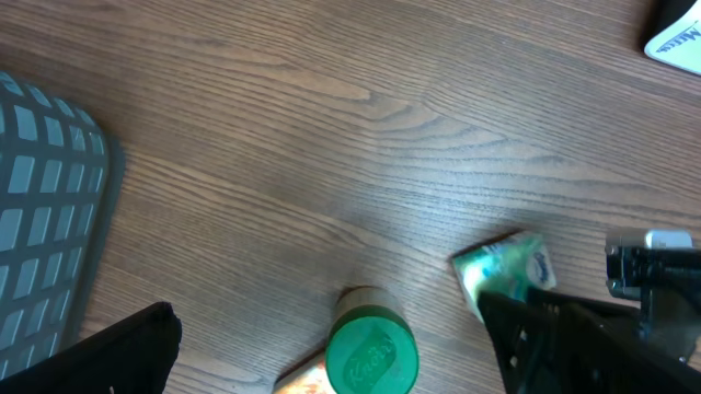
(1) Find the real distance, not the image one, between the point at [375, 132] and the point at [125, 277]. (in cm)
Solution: 27.1
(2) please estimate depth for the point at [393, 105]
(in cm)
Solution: 32.8
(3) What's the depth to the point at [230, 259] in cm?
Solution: 33.0
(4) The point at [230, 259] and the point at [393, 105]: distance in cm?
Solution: 20.8
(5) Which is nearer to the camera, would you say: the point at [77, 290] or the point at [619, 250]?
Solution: point at [619, 250]
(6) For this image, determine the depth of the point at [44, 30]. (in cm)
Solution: 33.5
